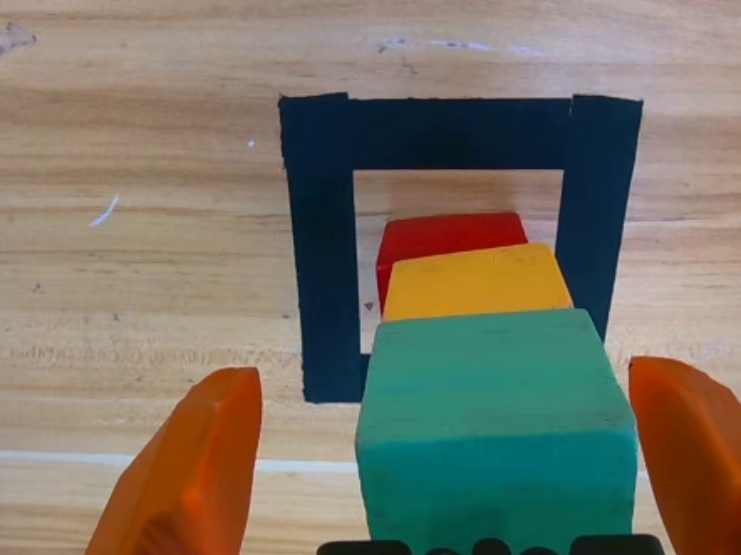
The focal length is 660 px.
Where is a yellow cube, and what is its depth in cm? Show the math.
Location: (517, 277)
Opposite edges: (389, 288), (561, 274)
Size in pixels = √((561 - 389)² + (288 - 274)²) = 173 px
Actual size ≈ 3.8 cm
Distance from the camera = focal length × actual size / size in pixels = 660 × 3.8 / 173 = 14.5 cm
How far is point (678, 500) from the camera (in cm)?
11.9
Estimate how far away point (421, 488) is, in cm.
10.8
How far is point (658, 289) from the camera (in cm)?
21.0
